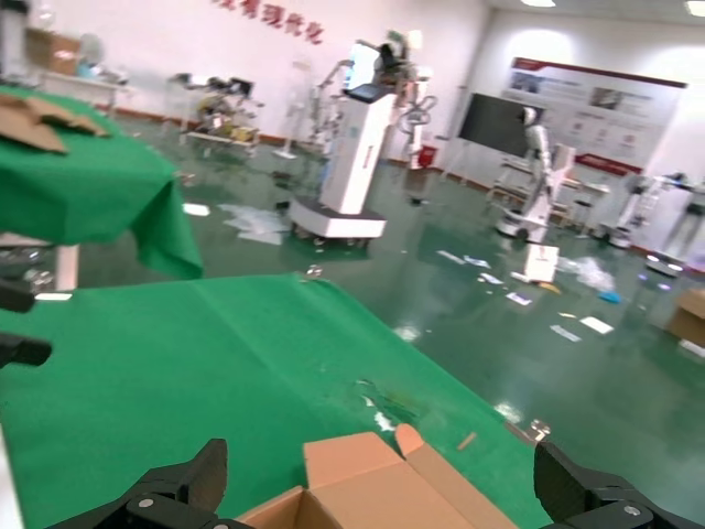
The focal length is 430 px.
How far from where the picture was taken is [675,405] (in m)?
2.538

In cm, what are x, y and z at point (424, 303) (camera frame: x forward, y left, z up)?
(283.7, -45.8, -23.8)

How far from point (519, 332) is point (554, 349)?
23.7cm

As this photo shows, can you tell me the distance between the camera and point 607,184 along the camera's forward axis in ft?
19.503

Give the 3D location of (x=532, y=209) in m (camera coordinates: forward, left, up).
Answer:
(4.841, -2.000, 0.646)

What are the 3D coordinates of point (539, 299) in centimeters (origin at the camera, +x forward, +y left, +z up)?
(350.2, -150.0, -25.9)

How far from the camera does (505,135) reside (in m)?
6.386

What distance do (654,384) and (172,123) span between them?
552.6cm

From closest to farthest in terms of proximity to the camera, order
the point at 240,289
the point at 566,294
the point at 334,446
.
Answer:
1. the point at 334,446
2. the point at 240,289
3. the point at 566,294

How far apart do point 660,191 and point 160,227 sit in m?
6.166

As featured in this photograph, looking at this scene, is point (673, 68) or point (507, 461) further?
point (673, 68)

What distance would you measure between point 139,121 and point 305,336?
17.799 feet

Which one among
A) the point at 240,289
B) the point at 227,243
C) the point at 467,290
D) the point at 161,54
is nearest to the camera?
the point at 240,289

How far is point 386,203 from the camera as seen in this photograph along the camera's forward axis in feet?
16.195

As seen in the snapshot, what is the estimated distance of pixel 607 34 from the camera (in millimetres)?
5844

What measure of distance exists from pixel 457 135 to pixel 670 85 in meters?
2.839

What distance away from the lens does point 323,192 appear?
3.246 meters

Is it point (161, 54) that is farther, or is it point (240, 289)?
point (161, 54)

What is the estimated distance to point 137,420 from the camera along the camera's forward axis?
46.7 centimetres

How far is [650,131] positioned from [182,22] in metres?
6.007

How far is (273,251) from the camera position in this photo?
9.637 ft

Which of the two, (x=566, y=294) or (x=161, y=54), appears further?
(x=161, y=54)

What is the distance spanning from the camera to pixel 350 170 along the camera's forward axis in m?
3.040
